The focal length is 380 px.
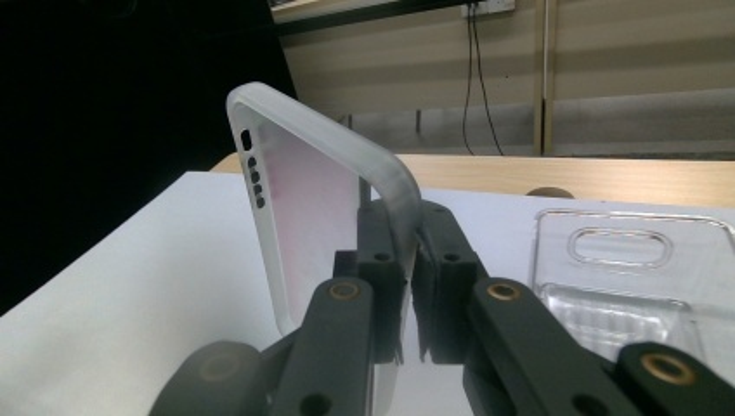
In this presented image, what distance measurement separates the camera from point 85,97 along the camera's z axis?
0.963 metres

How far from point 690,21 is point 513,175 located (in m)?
1.146

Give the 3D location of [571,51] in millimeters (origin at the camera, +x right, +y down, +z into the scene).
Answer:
(686, -524, 1256)

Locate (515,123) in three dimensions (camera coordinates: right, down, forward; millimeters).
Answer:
(645, -361, 1628)

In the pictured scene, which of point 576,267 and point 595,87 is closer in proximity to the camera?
point 576,267

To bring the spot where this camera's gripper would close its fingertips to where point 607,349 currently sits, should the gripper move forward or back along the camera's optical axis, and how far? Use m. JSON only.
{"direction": "forward", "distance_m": 0.129}

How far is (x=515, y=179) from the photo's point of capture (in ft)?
1.408

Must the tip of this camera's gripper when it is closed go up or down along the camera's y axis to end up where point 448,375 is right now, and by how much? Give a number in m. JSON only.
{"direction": "down", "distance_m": 0.108}

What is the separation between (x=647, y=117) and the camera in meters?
1.607

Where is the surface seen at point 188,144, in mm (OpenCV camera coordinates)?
(-596, -209, 1253)

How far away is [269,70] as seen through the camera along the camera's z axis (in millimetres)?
1313

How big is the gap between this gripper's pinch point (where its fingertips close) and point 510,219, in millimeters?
273

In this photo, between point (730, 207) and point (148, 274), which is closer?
point (730, 207)

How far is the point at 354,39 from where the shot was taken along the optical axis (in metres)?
1.480

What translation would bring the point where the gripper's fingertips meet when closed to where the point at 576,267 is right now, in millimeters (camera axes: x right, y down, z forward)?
(139, 36, 153)

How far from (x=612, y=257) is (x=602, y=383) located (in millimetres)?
243

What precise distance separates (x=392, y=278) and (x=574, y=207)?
1.057 ft

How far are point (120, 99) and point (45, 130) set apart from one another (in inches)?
8.46

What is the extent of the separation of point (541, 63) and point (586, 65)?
0.142 m

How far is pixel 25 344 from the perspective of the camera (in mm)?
392

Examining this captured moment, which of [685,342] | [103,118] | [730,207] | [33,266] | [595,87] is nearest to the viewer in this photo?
[685,342]

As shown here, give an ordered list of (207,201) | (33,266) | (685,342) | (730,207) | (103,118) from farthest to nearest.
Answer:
(103,118) > (33,266) > (207,201) > (730,207) > (685,342)

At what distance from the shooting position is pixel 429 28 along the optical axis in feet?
4.444

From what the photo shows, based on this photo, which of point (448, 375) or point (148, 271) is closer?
point (448, 375)

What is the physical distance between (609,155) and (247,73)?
1421 millimetres

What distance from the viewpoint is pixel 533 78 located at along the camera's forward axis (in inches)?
53.30

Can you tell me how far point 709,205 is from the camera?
33.9cm
